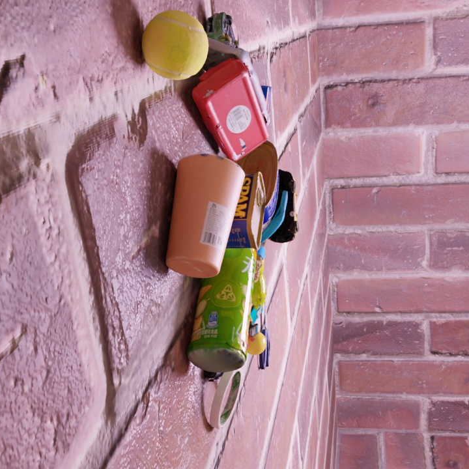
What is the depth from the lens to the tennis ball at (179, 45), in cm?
58.9
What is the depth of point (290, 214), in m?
1.224
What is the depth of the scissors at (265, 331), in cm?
119.5
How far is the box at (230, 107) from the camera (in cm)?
81.4
